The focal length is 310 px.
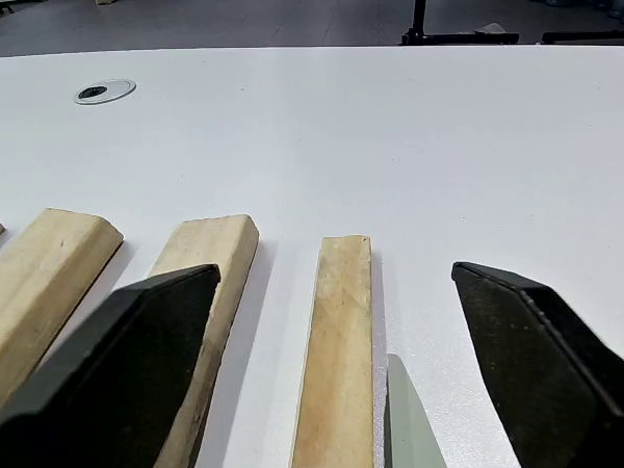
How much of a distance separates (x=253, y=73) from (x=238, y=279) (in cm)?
27.5

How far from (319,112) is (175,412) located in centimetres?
25.0

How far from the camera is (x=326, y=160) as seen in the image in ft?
0.740

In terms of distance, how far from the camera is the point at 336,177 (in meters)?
0.212

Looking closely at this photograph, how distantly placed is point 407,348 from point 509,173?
142 millimetres

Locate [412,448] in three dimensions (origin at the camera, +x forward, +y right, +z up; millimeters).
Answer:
(95, 32, -68)

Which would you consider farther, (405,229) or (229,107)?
(229,107)

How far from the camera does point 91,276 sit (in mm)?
158

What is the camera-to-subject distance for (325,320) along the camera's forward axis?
0.120 metres

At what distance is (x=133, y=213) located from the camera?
0.662ft

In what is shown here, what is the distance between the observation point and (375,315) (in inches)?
5.42

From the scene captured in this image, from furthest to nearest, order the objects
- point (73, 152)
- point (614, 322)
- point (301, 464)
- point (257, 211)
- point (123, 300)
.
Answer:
point (73, 152) → point (257, 211) → point (614, 322) → point (301, 464) → point (123, 300)

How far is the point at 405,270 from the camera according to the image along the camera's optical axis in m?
0.153

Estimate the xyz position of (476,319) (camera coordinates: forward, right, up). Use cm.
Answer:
(7.9, 4.3, -2.2)

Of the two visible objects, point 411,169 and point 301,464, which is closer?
point 301,464

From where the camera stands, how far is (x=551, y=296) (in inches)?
2.55

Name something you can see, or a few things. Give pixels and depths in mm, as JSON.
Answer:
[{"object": "leg", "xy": [208, 252], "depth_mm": 148}]

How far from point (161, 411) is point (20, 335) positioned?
97 mm
